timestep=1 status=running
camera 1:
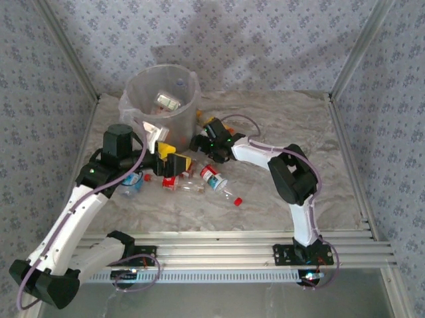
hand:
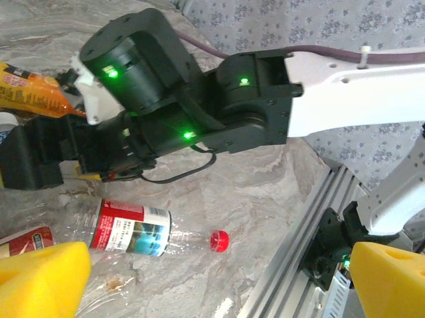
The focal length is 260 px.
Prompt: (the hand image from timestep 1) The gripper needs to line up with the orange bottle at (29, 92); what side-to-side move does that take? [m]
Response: left by 0.261

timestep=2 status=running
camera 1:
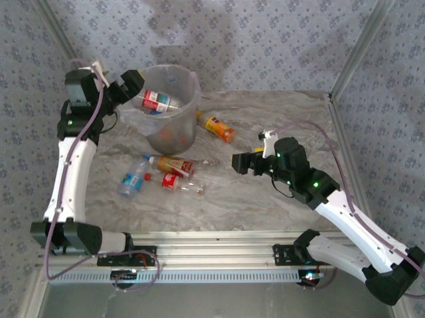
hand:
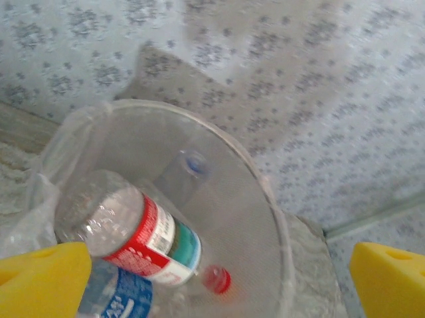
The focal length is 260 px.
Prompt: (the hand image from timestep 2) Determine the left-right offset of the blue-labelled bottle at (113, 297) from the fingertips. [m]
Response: left by 0.088

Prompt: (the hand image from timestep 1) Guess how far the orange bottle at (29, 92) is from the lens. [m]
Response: 0.354

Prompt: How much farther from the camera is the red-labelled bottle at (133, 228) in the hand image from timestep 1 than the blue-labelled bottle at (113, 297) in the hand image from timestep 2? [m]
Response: 0.101

